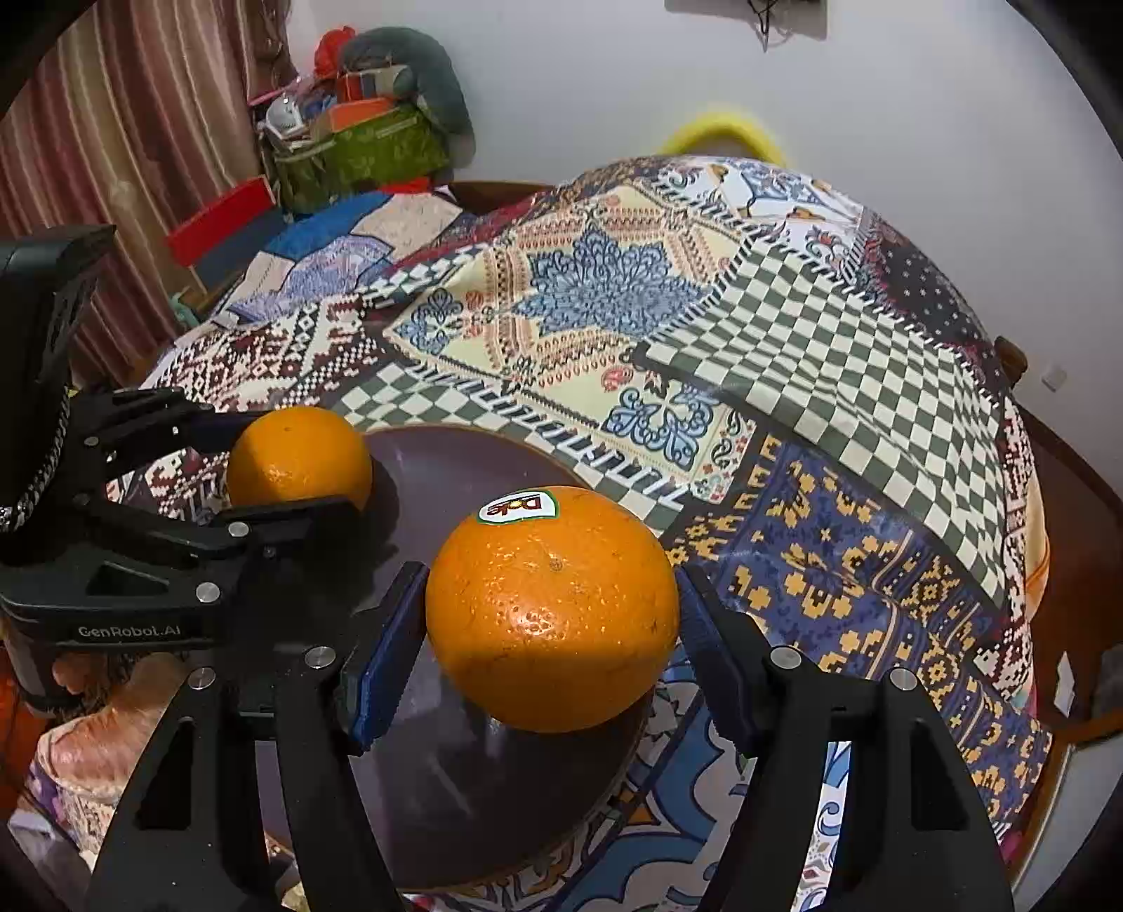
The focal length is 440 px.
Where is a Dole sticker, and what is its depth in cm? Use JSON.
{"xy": [519, 506], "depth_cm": 10.4}
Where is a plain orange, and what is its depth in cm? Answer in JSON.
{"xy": [299, 460], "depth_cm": 14.0}
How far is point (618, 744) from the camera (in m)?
0.112
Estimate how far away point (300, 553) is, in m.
0.125
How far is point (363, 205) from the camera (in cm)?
77.3
